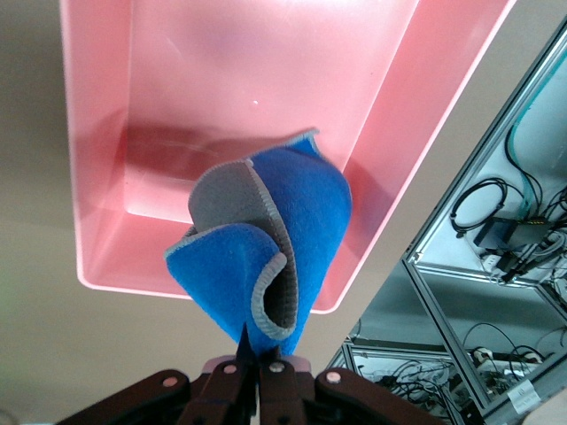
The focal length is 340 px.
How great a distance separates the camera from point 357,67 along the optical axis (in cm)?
31.0

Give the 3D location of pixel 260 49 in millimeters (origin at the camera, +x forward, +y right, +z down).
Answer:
(290, -22, -140)

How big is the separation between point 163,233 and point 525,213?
4.257 feet

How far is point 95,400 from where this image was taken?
0.598 metres

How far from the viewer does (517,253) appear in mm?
1305

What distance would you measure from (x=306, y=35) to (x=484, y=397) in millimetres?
1088

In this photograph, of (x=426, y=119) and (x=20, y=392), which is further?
(x=20, y=392)

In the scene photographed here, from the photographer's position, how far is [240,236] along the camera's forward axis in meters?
0.158

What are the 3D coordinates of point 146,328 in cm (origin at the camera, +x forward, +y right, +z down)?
(49.5, -20.2, 16.7)

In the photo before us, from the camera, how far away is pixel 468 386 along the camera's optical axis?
1016mm

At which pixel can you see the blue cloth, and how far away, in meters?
[266,220], 0.174 meters

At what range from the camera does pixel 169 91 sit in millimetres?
302

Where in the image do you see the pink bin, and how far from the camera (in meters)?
(176, 106), 0.310 meters

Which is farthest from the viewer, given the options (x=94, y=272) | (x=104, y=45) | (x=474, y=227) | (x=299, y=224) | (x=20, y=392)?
(x=474, y=227)

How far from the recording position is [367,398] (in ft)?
0.320

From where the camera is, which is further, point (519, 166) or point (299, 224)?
point (519, 166)

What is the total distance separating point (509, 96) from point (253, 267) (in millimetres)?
345

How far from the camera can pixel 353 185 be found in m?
0.357

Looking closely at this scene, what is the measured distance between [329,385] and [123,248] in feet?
0.932
